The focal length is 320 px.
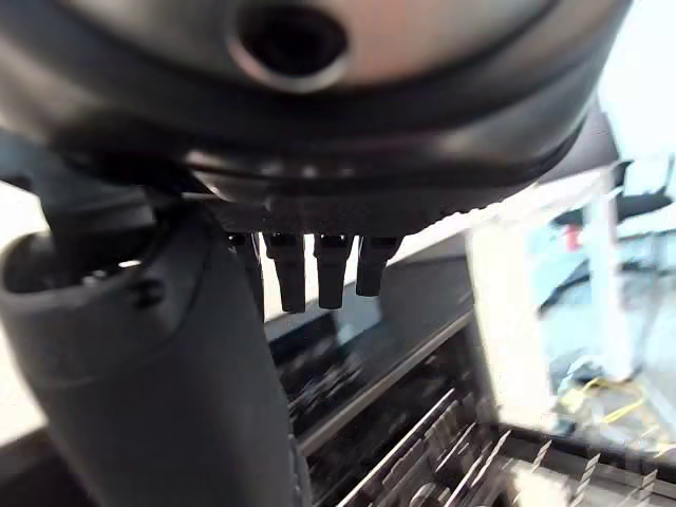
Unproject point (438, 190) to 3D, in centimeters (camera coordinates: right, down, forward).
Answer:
(2.0, -1.5, 6.3)

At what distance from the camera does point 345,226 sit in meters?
0.08

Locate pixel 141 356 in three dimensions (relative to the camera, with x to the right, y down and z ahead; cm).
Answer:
(-3.0, 1.4, 4.9)

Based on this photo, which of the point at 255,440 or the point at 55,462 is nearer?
the point at 255,440

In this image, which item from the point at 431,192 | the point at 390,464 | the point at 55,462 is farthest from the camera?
the point at 390,464

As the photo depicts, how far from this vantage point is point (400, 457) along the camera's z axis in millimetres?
350

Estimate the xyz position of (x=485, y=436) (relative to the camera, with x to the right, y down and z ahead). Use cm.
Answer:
(19.8, 22.6, 42.2)

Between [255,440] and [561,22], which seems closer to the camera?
[561,22]

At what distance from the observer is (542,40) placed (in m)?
0.04

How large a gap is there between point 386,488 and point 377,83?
39.2cm

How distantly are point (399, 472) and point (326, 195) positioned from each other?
379 mm

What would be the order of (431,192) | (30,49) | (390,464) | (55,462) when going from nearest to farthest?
1. (30,49)
2. (431,192)
3. (55,462)
4. (390,464)

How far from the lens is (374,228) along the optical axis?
3.27 inches

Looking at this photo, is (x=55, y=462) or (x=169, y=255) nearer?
(x=169, y=255)

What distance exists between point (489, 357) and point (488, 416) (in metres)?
0.08

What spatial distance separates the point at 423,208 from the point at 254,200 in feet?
0.12

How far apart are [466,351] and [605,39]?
417 millimetres

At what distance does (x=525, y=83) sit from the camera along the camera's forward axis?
0.05 metres

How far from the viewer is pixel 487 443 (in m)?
0.42

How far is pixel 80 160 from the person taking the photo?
51 millimetres

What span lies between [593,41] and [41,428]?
0.27 metres

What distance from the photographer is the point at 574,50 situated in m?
0.04

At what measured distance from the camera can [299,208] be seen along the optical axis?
2.63 inches
